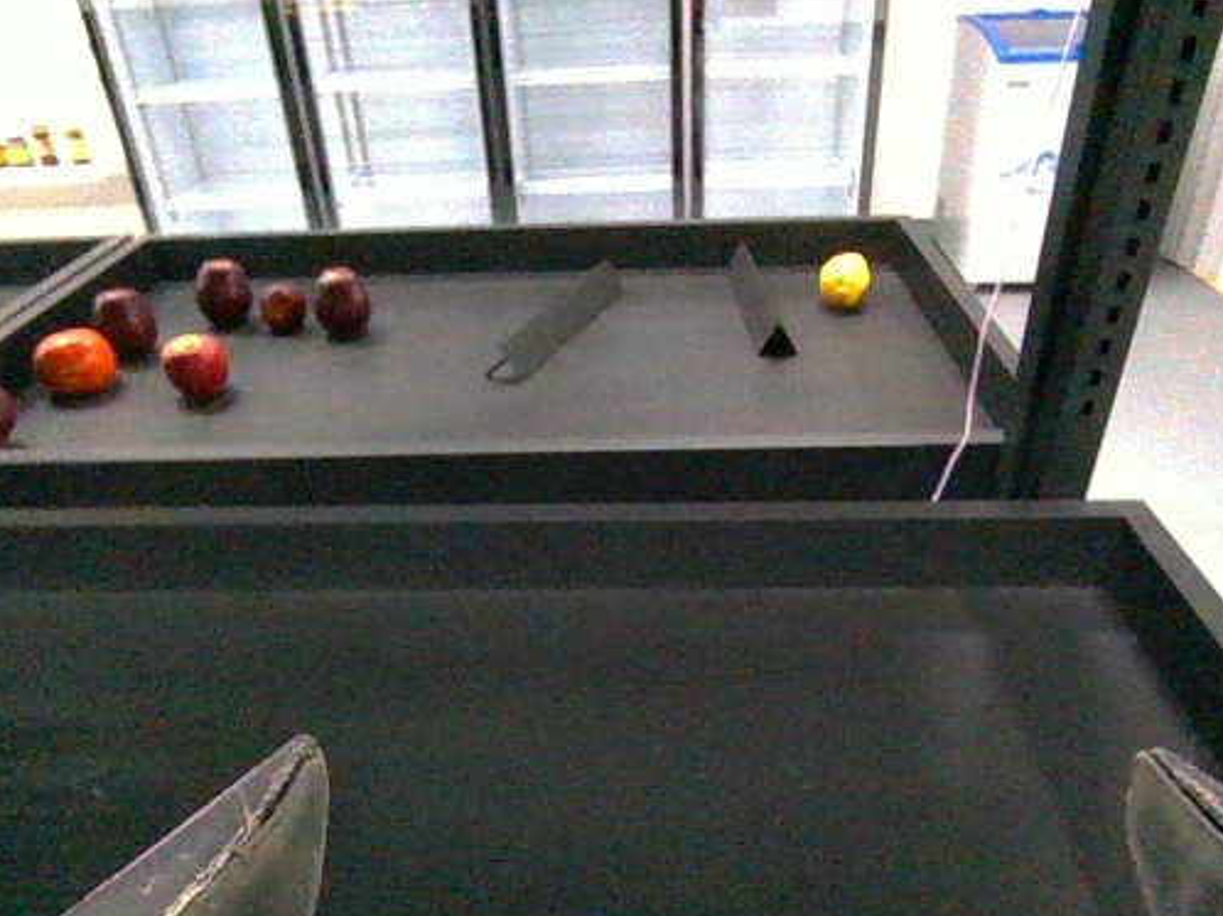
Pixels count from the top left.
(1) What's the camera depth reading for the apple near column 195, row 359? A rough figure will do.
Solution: approximately 1.1 m
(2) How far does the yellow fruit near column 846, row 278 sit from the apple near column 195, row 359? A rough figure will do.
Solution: approximately 0.8 m
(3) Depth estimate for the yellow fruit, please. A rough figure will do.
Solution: approximately 1.3 m
